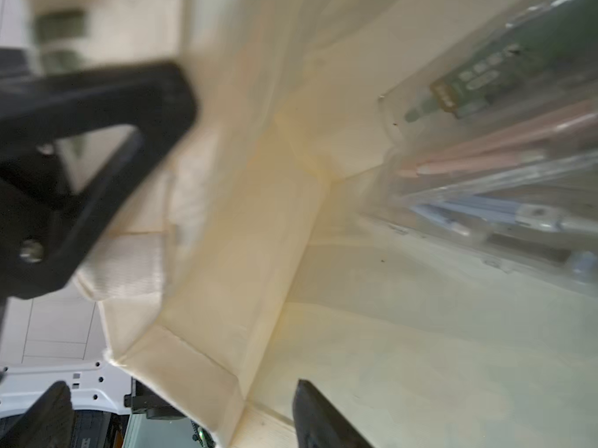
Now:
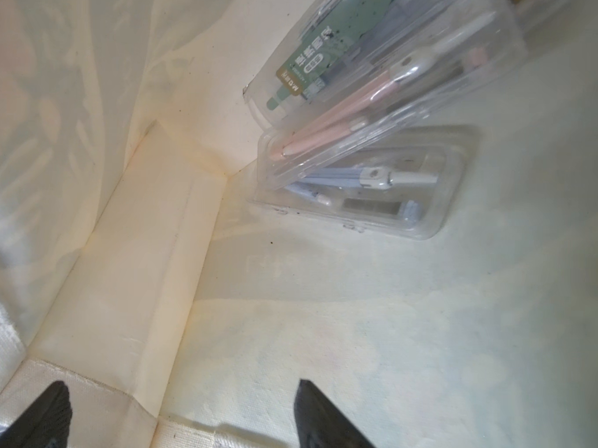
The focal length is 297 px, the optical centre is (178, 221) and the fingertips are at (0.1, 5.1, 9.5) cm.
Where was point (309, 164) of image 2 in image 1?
[453, 189]
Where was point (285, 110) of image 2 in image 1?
[427, 125]
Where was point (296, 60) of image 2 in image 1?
[460, 74]
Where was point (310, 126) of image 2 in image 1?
[460, 148]
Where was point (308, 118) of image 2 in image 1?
[459, 139]
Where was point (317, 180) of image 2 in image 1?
[454, 207]
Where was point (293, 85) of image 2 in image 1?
[448, 101]
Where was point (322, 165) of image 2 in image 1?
[470, 193]
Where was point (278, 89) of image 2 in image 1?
[424, 101]
